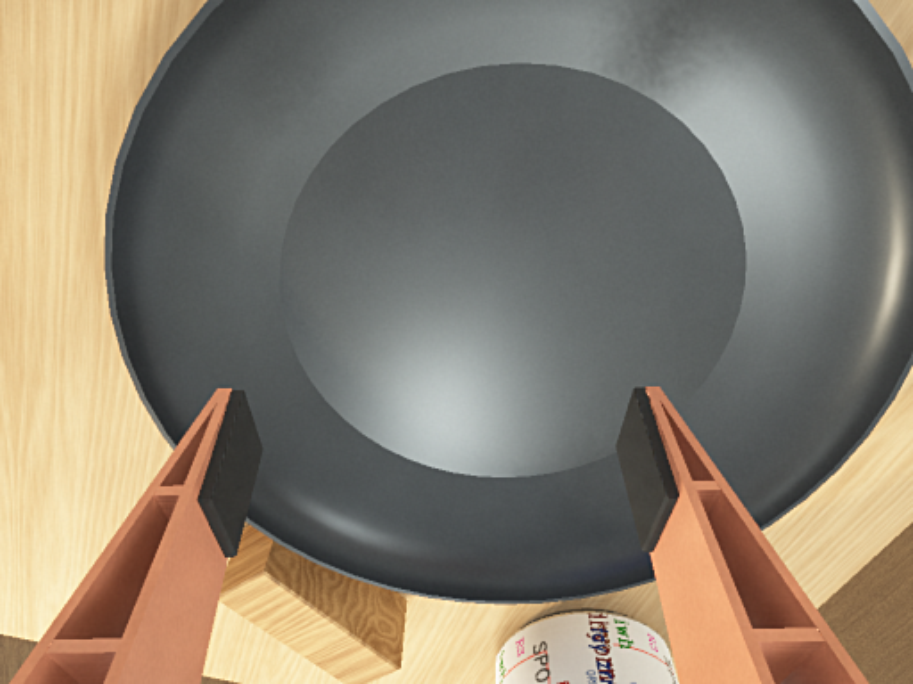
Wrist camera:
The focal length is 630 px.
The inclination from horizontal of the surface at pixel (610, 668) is 90°.
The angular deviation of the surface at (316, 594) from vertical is 1°.
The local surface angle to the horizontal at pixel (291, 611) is 0°.
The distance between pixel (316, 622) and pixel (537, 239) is 14.9 centimeters.
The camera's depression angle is 58°.
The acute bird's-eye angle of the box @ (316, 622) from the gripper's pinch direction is 52°.
